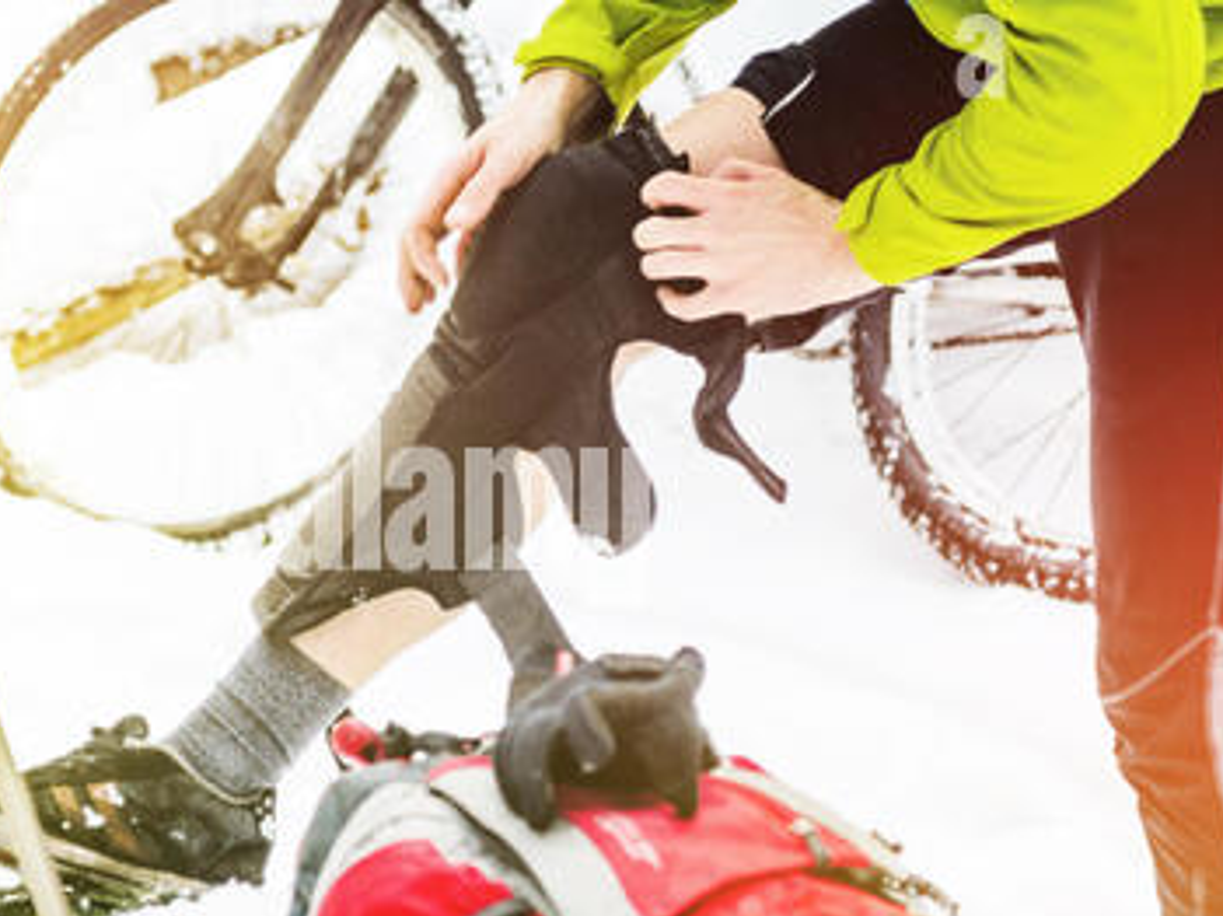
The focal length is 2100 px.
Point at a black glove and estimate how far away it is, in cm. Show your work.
Pixel: (606, 735)
Edge pixels: (494, 767), (693, 711)
Apparent size = √((693 − 494)² + (767 − 711)²) = 207 px
Actual size ≈ 13.1 cm
Distance from the camera = focal length × actual size / apparent size = 2100 × 13.1 / 207 = 132.9 cm
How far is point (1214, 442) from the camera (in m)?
1.313
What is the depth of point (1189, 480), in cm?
132.3
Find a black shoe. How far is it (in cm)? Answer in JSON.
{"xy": [106, 816], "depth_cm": 152.3}
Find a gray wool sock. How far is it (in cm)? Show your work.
Pixel: (256, 718)
Edge pixels: (190, 770), (323, 669)
Apparent size = √((323 − 190)² + (770 − 669)²) = 167 px
Actual size ≈ 12.2 cm
Distance from the camera = focal length × actual size / apparent size = 2100 × 12.2 / 167 = 153.4 cm
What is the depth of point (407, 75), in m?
1.722
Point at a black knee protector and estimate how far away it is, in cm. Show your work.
Pixel: (522, 389)
Edge pixels: (284, 634), (683, 159)
Apparent size = √((683 − 284)² + (634 − 159)²) = 620 px
Actual size ≈ 42.8 cm
Distance from the camera = focal length × actual size / apparent size = 2100 × 42.8 / 620 = 145.0 cm
